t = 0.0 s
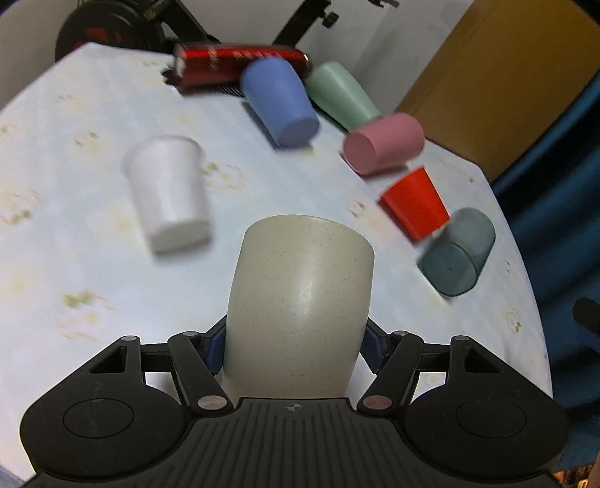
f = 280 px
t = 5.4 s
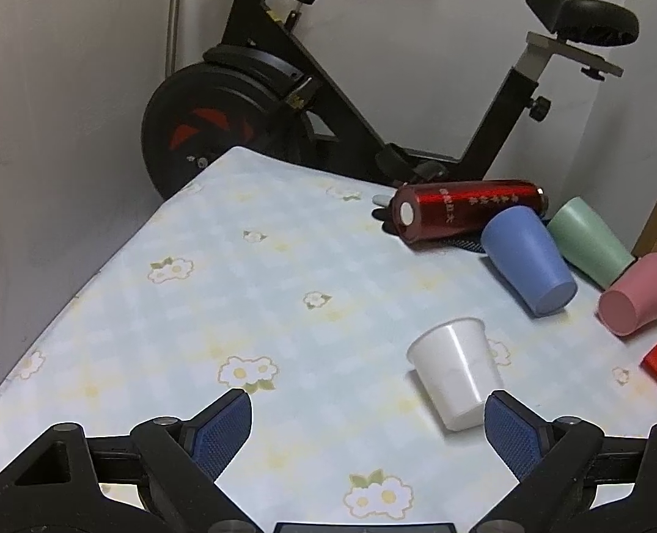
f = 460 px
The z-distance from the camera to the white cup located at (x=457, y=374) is 295 millimeters.
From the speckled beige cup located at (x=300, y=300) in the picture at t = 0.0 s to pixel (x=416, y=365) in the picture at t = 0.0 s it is 47 millimeters.
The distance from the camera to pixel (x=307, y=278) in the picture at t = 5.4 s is 427 millimeters.
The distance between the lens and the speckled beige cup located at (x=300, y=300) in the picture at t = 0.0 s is 103 millimeters.
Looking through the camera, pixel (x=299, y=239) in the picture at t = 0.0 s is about 109 millimeters away.
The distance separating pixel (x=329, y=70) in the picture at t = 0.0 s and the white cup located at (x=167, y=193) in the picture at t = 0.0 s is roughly 275 millimeters.
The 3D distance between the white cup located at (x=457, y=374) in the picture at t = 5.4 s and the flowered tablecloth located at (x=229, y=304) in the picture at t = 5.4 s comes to 203 millimeters.
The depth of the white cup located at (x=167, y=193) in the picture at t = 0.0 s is 163 millimeters.
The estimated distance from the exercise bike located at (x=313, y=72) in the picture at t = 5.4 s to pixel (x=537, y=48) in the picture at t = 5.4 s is 431 millimeters.
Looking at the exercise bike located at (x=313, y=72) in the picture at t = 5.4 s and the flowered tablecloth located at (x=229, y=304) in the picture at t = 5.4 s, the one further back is the exercise bike.
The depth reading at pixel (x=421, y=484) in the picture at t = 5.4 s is 273 millimeters.
